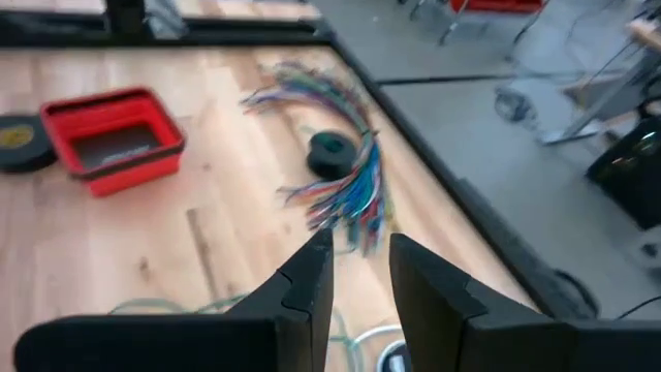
Operator: Tell me the x, y, z offset in millimeters from the gripper's fingertips to the small black spool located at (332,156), along camera axes x right, y up, z backward.
Robot: (-11, 60, -335)
